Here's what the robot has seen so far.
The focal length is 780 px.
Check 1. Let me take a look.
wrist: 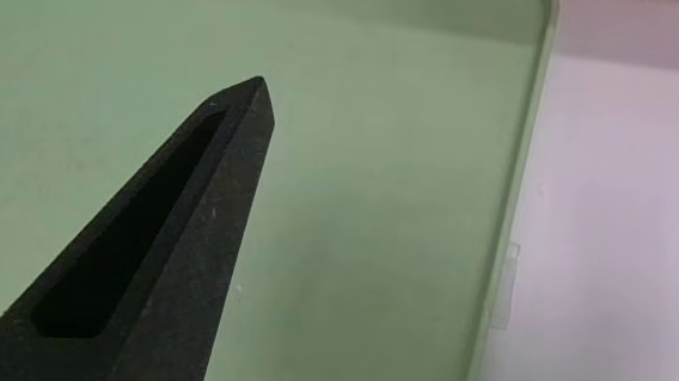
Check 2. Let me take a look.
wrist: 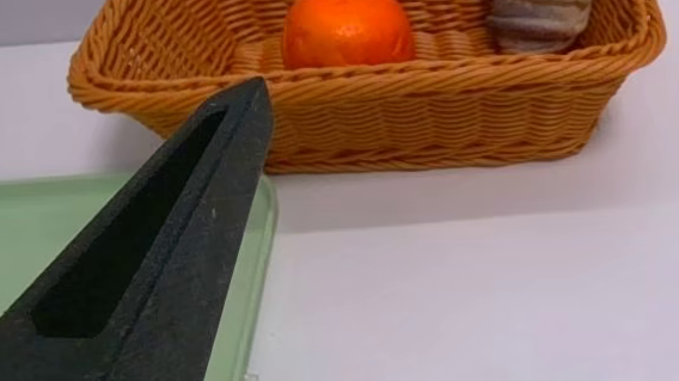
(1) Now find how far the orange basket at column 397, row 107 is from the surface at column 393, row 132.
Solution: 2.7 centimeters
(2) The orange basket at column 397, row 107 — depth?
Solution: 38.2 centimeters
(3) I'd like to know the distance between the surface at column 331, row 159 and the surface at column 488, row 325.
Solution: 13.5 centimeters
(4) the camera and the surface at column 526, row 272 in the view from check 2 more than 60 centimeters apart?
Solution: Nope
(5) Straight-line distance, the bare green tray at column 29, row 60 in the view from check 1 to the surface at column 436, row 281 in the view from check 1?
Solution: 20.0 centimeters
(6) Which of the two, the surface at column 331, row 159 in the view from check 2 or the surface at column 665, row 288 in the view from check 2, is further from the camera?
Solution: The surface at column 331, row 159 in the view from check 2
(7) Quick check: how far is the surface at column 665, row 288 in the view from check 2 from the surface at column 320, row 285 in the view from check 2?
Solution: 16.6 centimeters
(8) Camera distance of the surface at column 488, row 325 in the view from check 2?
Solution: 35.5 centimeters
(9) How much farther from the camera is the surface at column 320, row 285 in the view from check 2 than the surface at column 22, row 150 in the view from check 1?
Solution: 6.4 centimeters
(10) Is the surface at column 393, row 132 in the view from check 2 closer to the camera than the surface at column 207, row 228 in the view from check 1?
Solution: Nope
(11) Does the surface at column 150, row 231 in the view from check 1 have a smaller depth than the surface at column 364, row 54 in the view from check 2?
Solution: Yep
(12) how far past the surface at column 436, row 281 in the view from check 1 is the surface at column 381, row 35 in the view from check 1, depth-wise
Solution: 5.5 centimeters
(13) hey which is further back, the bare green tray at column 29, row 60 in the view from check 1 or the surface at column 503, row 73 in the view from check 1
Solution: The bare green tray at column 29, row 60 in the view from check 1
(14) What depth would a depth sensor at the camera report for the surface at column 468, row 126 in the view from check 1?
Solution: 28.8 centimeters
